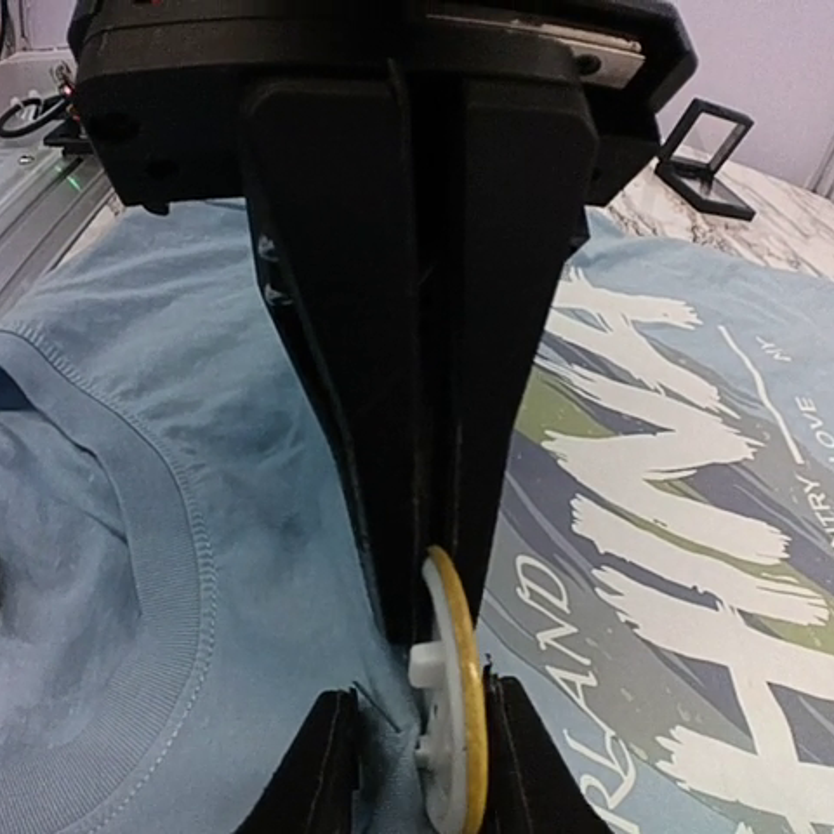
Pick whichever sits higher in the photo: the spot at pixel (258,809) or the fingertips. the fingertips
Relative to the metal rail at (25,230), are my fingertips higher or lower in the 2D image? lower
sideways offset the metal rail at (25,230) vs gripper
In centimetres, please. left 19.6cm
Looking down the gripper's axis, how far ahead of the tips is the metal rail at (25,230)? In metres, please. 0.216m
